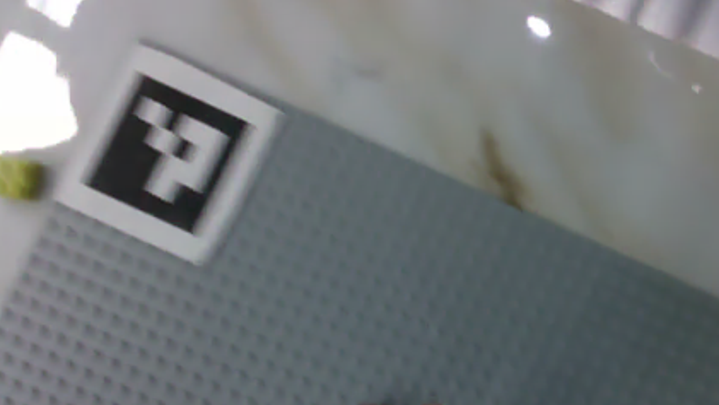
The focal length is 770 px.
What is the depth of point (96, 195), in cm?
31.2
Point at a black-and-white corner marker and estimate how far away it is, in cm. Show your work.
Position in the image: (168, 163)
Edges: (130, 234), (210, 75)
Size in the image = √((210 - 130)² + (234 - 75)²) = 178 px
True size ≈ 7.1 cm
Distance = focal length × true size / size in the image = 770 × 7.1 / 178 = 30.7 cm
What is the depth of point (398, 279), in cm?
30.8
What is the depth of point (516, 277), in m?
0.31
